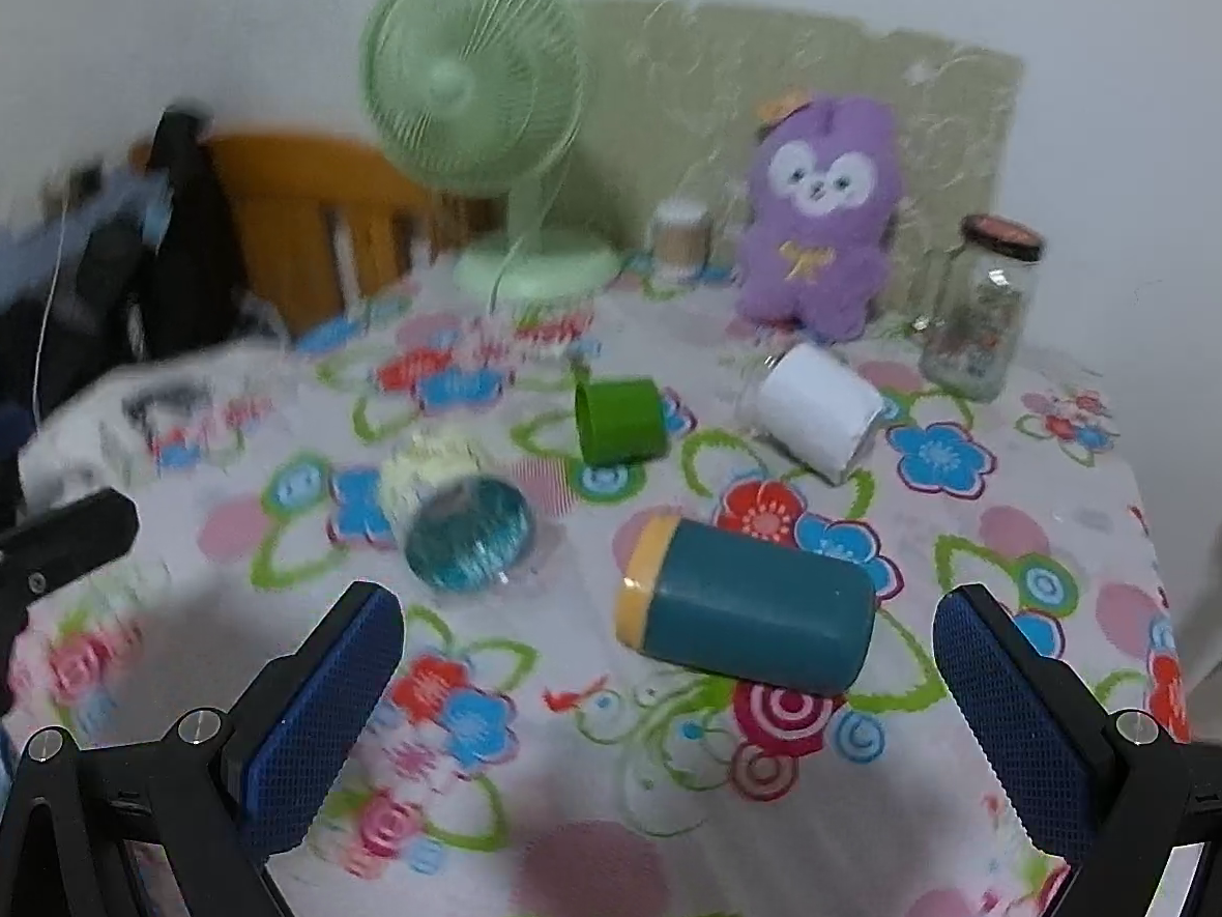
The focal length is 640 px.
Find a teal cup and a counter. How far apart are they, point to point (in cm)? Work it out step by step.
Teal cup: pixel (747, 620), depth ≈ 25.5 cm
Counter: pixel (571, 858), depth ≈ 20.2 cm
Gap across the image ≈ 11.2 cm
Depth gap = 25.5 − 20.2 = 5.3 cm
Distance = √(gap across the image² + depth gap²) = √(11.2² + 5.3²) = 12.4 cm
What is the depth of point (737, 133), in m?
0.599
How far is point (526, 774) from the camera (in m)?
0.232
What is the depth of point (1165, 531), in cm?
61.3
